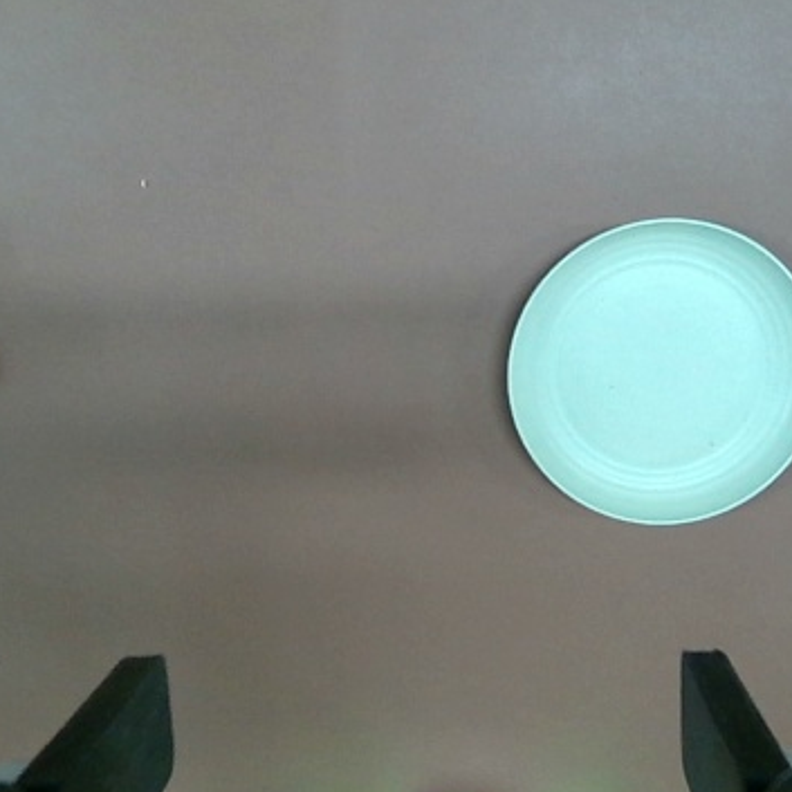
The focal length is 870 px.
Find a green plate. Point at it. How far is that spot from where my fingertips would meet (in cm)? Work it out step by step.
Where the fingertips would meet: at (426, 669), depth ≈ 16.4 cm
Green plate: at (665, 360), depth ≈ 63.2 cm
Ahead = object depth − fingertip depth = 63.2 − 16.4 = 46.8 cm
Right of the fingertips ≈ 14.3 cm
Down from the fingertips ≈ -5.5 cm
Straight-line distance = √(ahead² + right² + down²) = √(46.8² + 14.3² + (-5.5)²) = 49.2 cm
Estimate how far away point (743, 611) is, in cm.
67.6
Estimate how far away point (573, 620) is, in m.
0.685
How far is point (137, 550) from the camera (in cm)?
69.2
